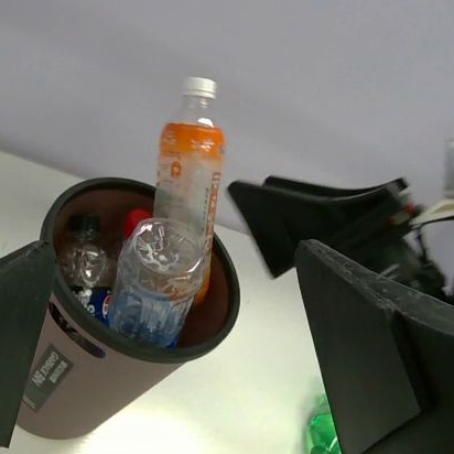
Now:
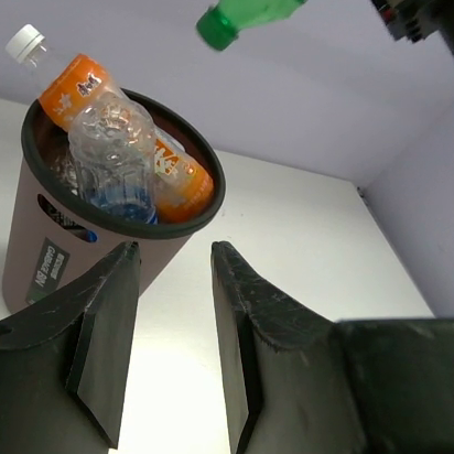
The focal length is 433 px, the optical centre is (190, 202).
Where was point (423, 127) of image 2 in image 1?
[437, 227]
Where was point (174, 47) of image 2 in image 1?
hidden
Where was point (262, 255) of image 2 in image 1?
[265, 348]
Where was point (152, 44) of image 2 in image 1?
hidden
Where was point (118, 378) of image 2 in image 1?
on the gripper
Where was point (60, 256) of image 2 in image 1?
[63, 363]
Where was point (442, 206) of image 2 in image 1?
hidden
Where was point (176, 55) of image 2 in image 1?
hidden
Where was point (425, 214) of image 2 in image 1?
hidden
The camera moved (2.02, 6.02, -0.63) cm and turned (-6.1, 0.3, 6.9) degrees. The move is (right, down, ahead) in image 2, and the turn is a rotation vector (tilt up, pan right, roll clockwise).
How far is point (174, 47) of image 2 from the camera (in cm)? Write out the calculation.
In image 1: hidden, so can't triangulate
Depth by eye ~ 74.2 cm
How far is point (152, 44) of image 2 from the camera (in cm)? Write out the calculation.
In image 1: hidden, so can't triangulate
Depth by eye ~ 73.0 cm
